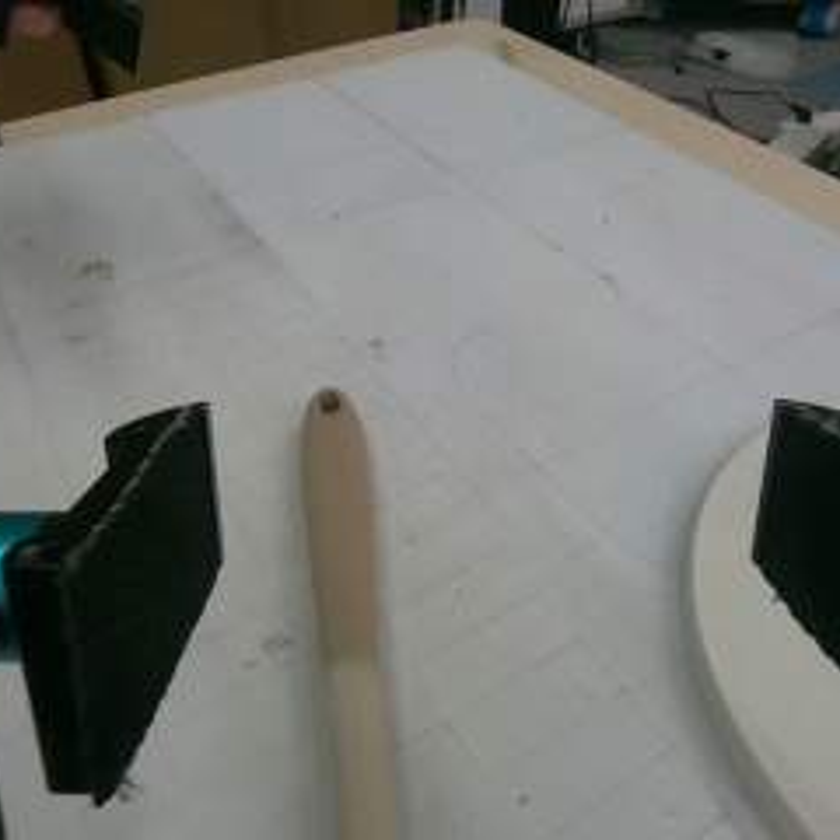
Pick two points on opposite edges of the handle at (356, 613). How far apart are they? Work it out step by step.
Real size ≈ 1.9 cm
Edges: (316, 617), (378, 612)
Size in pixels = √((378 − 316)² + (617 − 612)²) = 62 px
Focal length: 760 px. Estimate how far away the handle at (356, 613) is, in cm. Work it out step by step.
Distance = focal length × real size ÷ size in pixels = 760 × 1.9 ÷ 62 = 23.3 cm
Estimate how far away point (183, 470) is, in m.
0.092
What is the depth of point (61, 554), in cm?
6.7
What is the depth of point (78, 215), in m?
0.425
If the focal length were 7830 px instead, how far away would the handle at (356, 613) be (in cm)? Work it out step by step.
Distance = focal length × real size ÷ size in pixels = 7830 × 1.9 ÷ 62 = 240.0 cm
